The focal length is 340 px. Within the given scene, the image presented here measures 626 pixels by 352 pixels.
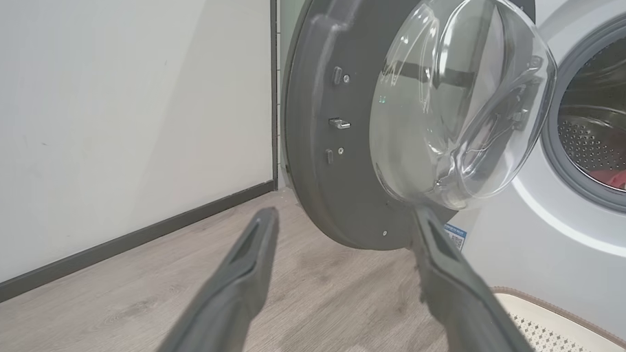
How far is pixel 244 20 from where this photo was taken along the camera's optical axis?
931mm

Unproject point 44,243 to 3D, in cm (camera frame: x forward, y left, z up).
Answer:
(81.8, 60.8, -15.4)

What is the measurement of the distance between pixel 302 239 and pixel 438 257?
964 mm

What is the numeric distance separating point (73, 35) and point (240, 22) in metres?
0.38

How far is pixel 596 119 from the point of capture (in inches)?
20.83

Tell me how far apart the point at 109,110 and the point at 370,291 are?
2.415ft

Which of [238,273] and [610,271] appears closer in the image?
[238,273]

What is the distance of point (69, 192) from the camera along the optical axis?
0.82m

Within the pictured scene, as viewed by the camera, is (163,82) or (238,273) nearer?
(238,273)

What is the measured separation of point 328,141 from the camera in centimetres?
35.4

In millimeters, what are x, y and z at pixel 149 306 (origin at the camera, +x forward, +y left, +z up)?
(793, 364, -292)

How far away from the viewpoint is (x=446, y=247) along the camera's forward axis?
0.08 metres

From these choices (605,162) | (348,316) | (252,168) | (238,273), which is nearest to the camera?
(238,273)

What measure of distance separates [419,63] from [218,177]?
86.2 centimetres

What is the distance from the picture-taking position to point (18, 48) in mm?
661

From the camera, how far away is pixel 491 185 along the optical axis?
442 mm

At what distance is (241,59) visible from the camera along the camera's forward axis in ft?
3.20

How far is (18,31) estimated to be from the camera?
650 millimetres

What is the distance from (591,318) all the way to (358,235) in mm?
579

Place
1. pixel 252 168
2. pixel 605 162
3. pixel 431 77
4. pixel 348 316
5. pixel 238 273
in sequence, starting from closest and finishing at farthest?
pixel 238 273, pixel 431 77, pixel 605 162, pixel 348 316, pixel 252 168

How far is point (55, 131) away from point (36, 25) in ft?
0.68

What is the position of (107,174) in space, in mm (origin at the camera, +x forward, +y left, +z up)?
(857, 488, 4)

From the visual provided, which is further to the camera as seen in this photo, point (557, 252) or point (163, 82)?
point (163, 82)
